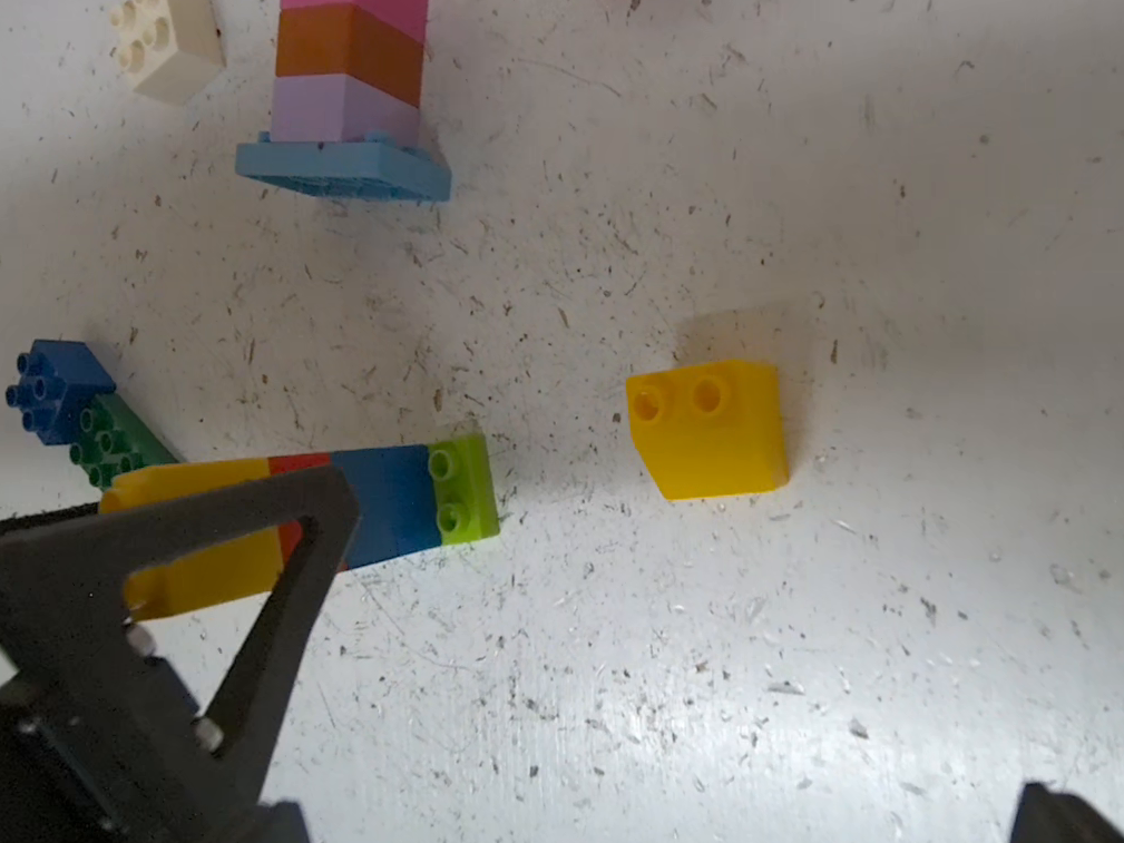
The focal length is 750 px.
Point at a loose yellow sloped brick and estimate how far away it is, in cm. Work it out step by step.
Pixel: (703, 431)
Endpoints: (700, 365), (715, 497)
Apparent size = √((715 − 700)² + (497 − 365)²) = 133 px
True size ≈ 3.4 cm
Depth = focal length × true size / apparent size = 750 × 3.4 / 133 = 19.2 cm
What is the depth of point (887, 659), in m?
0.20
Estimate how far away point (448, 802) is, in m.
0.26
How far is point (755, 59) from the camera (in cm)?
20.6
